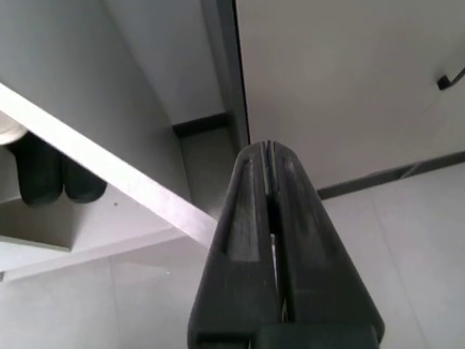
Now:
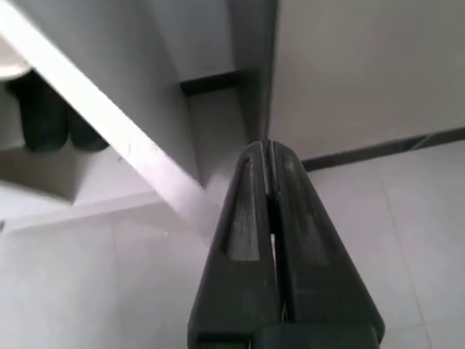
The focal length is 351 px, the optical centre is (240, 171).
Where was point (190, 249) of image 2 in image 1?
[189, 290]
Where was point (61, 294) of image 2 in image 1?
[61, 343]
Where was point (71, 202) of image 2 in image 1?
[68, 250]
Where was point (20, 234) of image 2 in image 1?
[20, 284]
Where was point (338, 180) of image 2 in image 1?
[332, 211]
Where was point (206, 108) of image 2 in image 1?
[199, 148]
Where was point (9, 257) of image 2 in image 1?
[8, 307]
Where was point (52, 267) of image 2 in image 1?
[52, 315]
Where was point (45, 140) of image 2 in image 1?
[41, 193]
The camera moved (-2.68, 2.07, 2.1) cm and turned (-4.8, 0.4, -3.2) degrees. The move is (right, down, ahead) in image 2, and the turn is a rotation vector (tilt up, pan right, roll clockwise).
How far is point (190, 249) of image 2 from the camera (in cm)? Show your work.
Same point in image 1: (189, 290)
Lens distortion: small
With the camera's turn undone = (189, 290) rotated by (4.8, -0.4, 3.2) degrees = (182, 255)
Parallax in x = 182 - 190 = -8 px, too small to triangulate
Depth by eye ≈ 98.1 cm
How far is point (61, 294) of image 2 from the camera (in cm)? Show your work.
Same point in image 1: (61, 343)
Lens distortion: small
With the camera's turn undone = (61, 343) rotated by (4.8, -0.4, 3.2) degrees = (56, 299)
Parallax in x = 56 - 61 = -5 px, too small to triangulate
Depth by eye ≈ 96.9 cm
